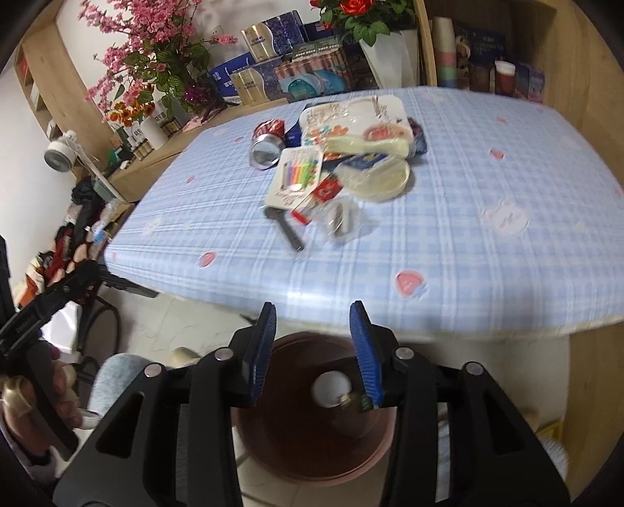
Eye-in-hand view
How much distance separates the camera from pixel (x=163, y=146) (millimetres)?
About 1020 millimetres.
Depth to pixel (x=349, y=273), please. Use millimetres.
About 234 millimetres.
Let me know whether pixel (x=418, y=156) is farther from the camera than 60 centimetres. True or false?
False.
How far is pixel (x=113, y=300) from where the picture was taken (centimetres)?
About 113.3 centimetres.
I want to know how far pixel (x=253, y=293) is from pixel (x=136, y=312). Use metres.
About 1.186 metres.
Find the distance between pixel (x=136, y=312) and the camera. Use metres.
About 1.004 metres.
